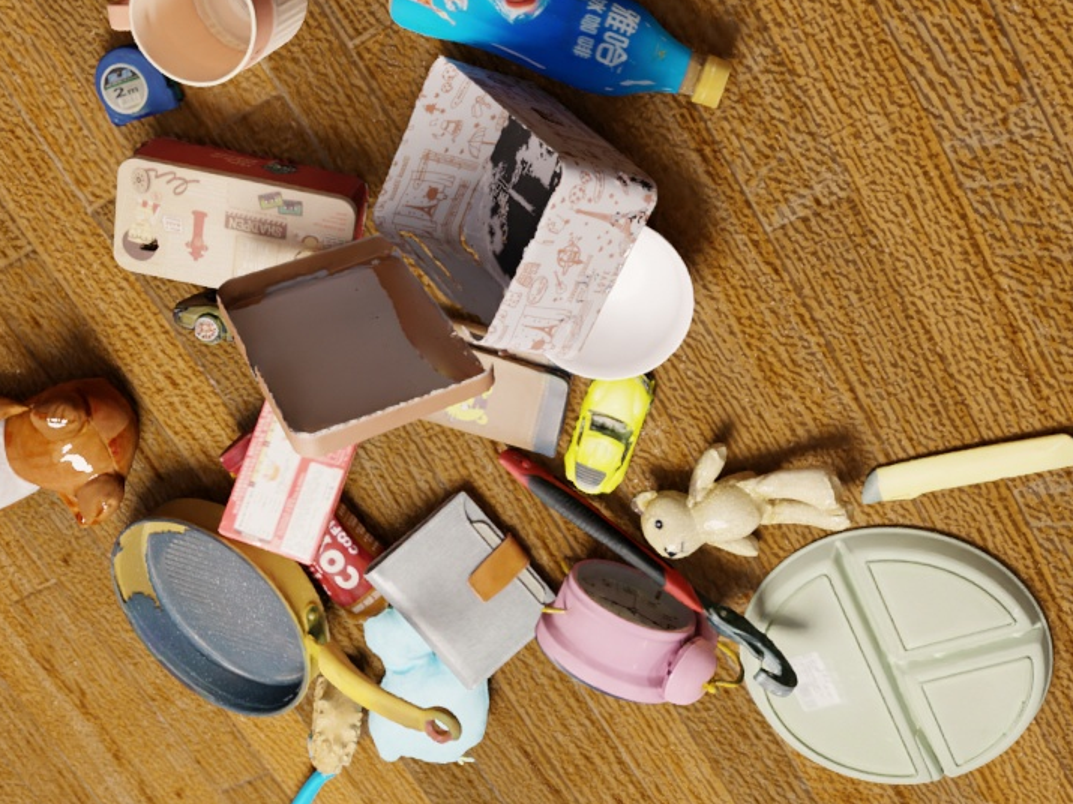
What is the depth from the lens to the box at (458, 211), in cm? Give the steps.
Edges: (594, 130), (292, 451)
True size across the line of sight ≈ 27.9 cm
Size in pixels = √((594 - 292)² + (451 - 130)²) = 441 px
Focal length ≈ 1380 px
Distance = focal length × true size / size in pixels = 1380 × 27.9 / 441 = 87.3 cm
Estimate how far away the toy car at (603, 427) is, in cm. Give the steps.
Edges: (638, 375), (593, 495)
True size across the line of sight ≈ 9.4 cm
Size in pixels = √((638 - 593)² + (495 - 375)²) = 128 px
Distance = focal length × true size / size in pixels = 1380 × 9.4 / 128 = 101.3 cm
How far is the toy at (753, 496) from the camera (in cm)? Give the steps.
Edges: (643, 536), (836, 479)
True size across the line of sight ≈ 14.5 cm
Size in pixels = √((836 - 643)² + (536 - 479)²) = 201 px
Distance = focal length × true size / size in pixels = 1380 × 14.5 / 201 = 99.6 cm
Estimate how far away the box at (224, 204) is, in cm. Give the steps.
Edges: (117, 187), (364, 234)
True size across the line of sight ≈ 18.0 cm
Size in pixels = √((364 - 117)² + (234 - 187)²) = 251 px
Distance = focal length × true size / size in pixels = 1380 × 18.0 / 251 = 99.0 cm
